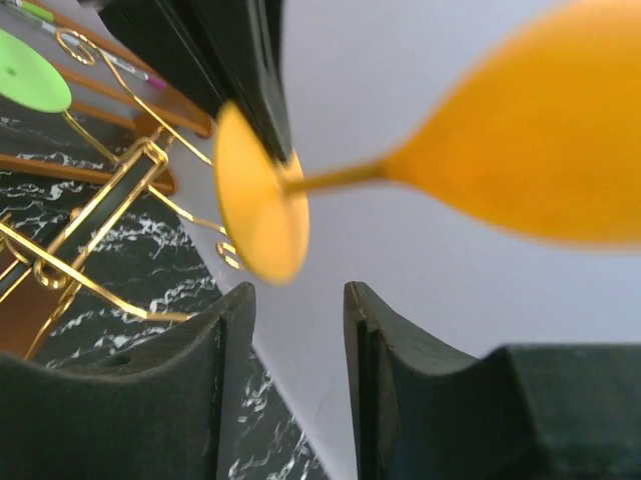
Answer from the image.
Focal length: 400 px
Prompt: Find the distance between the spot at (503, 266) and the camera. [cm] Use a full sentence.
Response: From the viewpoint of this photo, the spot at (503, 266) is 62.1 cm away.

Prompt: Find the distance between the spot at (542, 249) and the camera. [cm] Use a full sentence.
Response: From the viewpoint of this photo, the spot at (542, 249) is 59.9 cm away.

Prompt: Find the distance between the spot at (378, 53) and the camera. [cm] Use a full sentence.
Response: From the viewpoint of this photo, the spot at (378, 53) is 65.9 cm away.

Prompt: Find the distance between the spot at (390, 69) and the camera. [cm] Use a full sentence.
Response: From the viewpoint of this photo, the spot at (390, 69) is 65.5 cm away.

